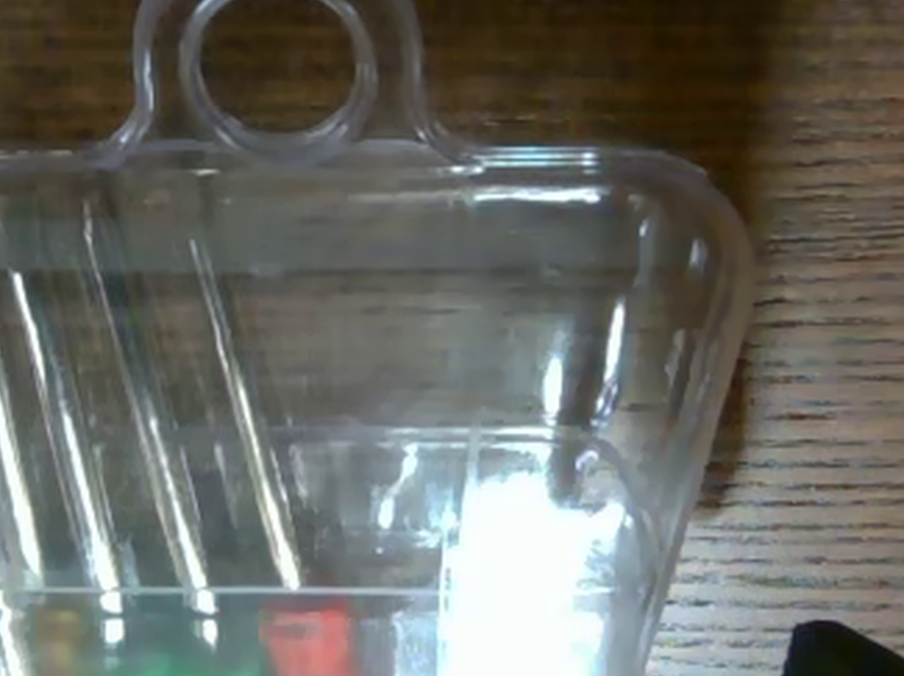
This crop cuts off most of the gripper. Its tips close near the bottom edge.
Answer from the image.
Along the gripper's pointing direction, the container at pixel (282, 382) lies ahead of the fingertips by nine millimetres.
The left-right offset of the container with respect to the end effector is six millimetres to the left.
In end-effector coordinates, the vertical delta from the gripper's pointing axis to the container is twenty-nine millimetres up.
